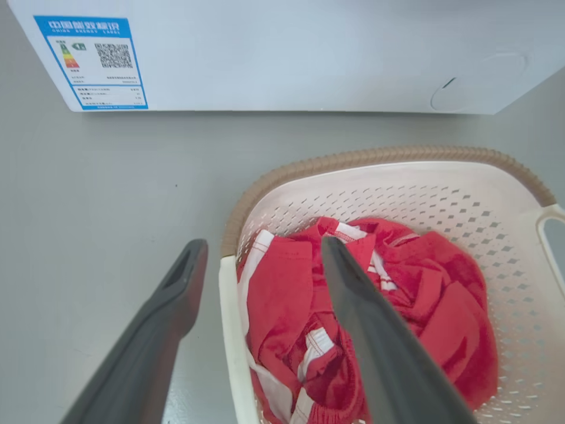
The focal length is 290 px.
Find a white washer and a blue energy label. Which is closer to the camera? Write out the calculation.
White washer: at (305, 53), depth ≈ 32.2 cm
Blue energy label: at (90, 61), depth ≈ 28.4 cm
Depths: 28.4 < 32.2
Closer: blue energy label
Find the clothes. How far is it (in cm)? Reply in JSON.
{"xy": [423, 282], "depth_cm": 29.8}
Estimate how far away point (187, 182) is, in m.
0.355
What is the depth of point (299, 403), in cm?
25.5
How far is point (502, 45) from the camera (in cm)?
34.3
